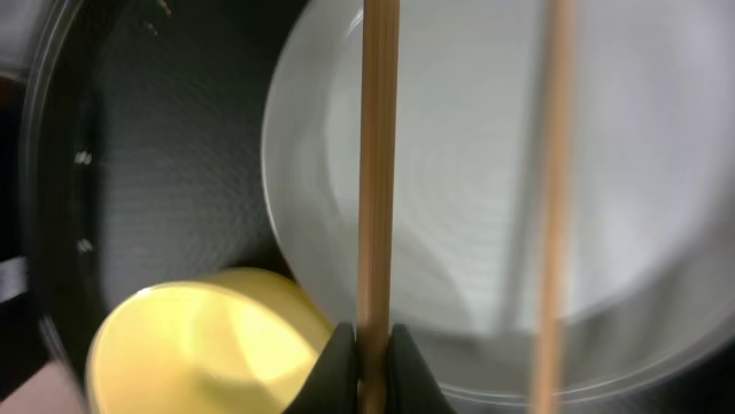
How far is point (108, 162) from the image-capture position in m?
0.196

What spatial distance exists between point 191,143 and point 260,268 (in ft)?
0.234

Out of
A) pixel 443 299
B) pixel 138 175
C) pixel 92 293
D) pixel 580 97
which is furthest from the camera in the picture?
pixel 92 293

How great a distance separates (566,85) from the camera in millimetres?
141

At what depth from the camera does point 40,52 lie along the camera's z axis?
0.554ft

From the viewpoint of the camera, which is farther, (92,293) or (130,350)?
(92,293)

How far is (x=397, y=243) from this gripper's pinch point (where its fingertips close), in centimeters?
7.8

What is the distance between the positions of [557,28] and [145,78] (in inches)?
7.26

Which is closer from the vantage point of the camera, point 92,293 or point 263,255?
point 263,255

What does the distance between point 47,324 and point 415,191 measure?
0.727 feet

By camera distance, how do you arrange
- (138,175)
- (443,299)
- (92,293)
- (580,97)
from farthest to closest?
(92,293), (138,175), (443,299), (580,97)

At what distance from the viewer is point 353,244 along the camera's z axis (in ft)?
0.569

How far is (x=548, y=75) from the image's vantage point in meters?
0.142

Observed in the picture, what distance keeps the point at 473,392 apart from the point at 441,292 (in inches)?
1.74

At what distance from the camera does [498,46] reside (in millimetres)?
144

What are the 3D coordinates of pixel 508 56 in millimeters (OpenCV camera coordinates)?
(56, -58, 144)

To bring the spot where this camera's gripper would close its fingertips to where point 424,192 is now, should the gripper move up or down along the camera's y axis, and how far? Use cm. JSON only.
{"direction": "up", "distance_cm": 4.1}

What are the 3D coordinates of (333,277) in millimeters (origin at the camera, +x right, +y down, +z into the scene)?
(-14, 33, 175)

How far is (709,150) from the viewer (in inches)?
5.33

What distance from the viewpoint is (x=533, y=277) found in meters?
0.160

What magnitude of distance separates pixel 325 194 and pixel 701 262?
15.0cm

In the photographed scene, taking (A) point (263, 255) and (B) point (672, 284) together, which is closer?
(B) point (672, 284)

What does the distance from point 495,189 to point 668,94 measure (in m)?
0.069

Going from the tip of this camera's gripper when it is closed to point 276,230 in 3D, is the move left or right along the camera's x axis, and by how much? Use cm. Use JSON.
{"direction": "left", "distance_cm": 3.8}

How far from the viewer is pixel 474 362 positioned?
0.167m

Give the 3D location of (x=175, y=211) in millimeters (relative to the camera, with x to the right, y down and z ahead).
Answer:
(-99, 2, 195)

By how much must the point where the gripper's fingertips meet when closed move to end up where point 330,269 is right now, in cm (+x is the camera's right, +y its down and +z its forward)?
(-1.6, -0.5, 8.0)
